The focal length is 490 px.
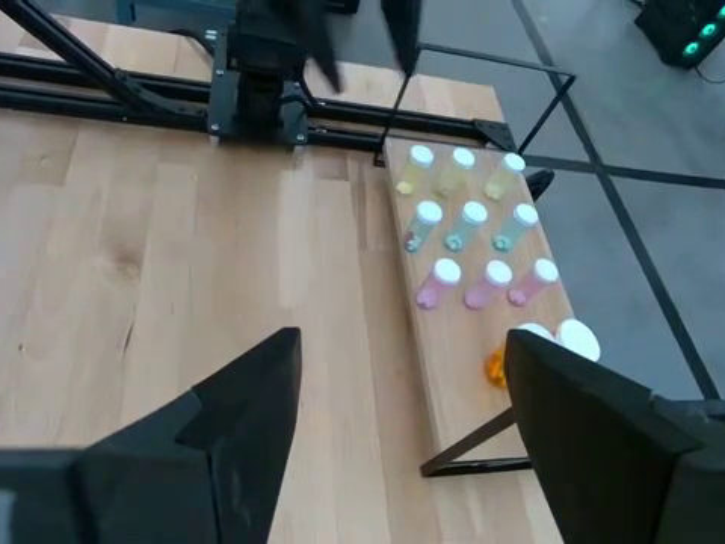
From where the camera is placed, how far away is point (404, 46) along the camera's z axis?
322 mm

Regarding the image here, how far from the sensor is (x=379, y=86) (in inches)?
30.21

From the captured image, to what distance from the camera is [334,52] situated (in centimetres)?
29.8

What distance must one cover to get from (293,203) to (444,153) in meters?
0.214

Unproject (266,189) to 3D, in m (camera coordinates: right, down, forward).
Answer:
(-0.119, -0.102, 0.603)

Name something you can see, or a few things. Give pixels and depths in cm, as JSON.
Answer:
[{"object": "tiny white-capped medicine bottles", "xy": [475, 227], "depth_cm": 52.8}]

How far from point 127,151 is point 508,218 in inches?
18.02

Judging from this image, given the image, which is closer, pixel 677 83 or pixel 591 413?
pixel 591 413

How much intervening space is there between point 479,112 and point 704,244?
1.966 meters

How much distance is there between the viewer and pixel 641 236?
2113 mm

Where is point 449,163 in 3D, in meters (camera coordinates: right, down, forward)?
(0.101, -0.127, 0.572)

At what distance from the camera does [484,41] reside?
2.673m

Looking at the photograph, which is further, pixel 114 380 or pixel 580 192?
pixel 580 192

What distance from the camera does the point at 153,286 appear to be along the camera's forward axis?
499mm

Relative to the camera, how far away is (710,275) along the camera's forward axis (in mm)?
2103

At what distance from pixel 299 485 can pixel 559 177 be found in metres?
2.069

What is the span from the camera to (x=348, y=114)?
2.270ft

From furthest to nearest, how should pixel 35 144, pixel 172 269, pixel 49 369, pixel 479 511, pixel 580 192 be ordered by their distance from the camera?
pixel 580 192, pixel 35 144, pixel 172 269, pixel 479 511, pixel 49 369
